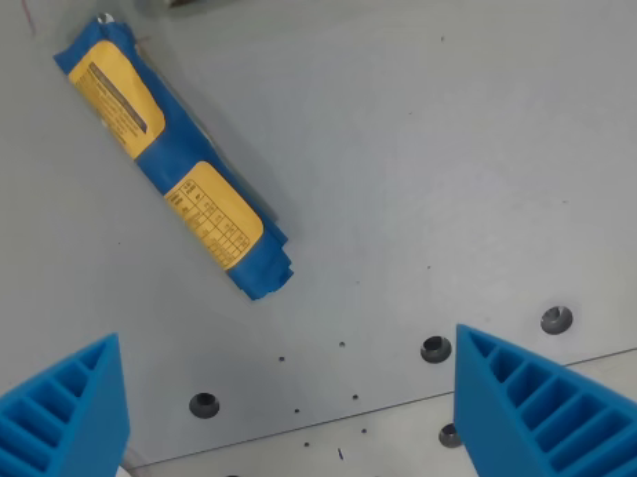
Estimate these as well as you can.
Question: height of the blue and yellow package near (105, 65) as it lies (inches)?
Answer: About 1.5 inches.

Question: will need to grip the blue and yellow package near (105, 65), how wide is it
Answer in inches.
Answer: About 1.4 inches.

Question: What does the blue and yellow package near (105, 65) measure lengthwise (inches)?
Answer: About 5.9 inches.

